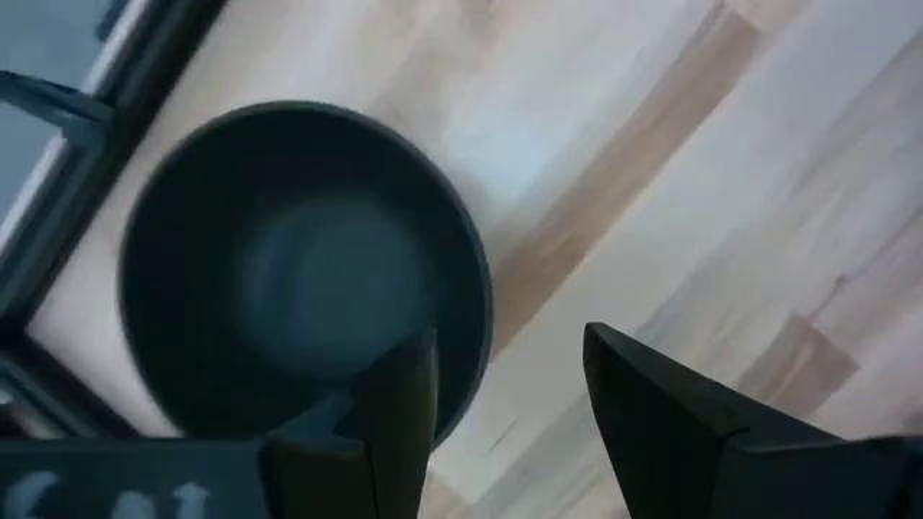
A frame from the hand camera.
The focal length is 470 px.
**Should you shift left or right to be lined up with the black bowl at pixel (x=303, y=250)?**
left

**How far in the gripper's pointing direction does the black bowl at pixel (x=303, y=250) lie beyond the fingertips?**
roughly 133 millimeters

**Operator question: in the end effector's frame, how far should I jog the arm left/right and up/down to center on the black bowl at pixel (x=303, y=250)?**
left 95 millimeters and down 20 millimeters

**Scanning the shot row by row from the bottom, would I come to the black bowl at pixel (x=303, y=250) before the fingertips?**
no

